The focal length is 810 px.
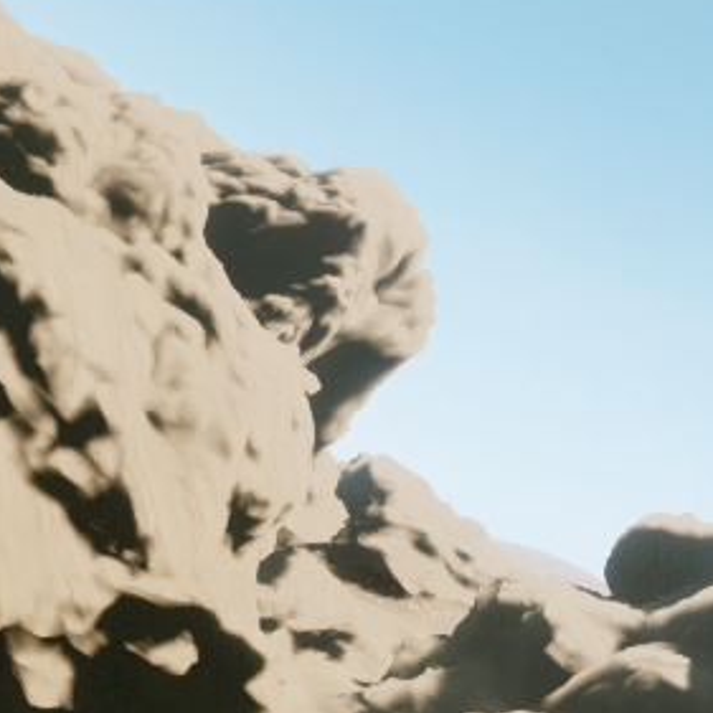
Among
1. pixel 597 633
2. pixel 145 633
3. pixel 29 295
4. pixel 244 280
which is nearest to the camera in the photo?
pixel 145 633

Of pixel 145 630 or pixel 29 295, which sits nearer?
pixel 145 630

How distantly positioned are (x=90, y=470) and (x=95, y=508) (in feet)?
5.69

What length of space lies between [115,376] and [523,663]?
4939 centimetres

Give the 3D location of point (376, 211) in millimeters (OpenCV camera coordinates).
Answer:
(1998, -11400, 70955)

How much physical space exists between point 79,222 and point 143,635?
931 inches

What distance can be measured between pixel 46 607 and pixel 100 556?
11.3ft

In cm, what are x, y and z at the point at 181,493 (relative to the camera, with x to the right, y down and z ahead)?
(-805, 663, 3799)

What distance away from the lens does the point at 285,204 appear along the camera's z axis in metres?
65.4

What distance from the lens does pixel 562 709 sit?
63114mm

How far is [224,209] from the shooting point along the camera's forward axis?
63.1m

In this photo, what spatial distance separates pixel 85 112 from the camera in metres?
51.5

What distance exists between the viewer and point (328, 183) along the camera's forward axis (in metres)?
70.0

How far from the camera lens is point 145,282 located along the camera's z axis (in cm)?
4540

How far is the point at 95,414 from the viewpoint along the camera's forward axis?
3803cm

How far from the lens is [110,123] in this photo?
52351 millimetres

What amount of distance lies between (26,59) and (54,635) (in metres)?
37.0

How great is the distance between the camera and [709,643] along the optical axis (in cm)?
6448

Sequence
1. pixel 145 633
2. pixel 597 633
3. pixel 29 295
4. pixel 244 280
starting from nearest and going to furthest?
1. pixel 145 633
2. pixel 29 295
3. pixel 244 280
4. pixel 597 633

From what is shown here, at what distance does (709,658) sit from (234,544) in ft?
140

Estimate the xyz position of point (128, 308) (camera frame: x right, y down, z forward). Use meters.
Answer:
(-11.28, -1.99, 42.78)

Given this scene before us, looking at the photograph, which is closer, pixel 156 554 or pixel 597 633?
pixel 156 554
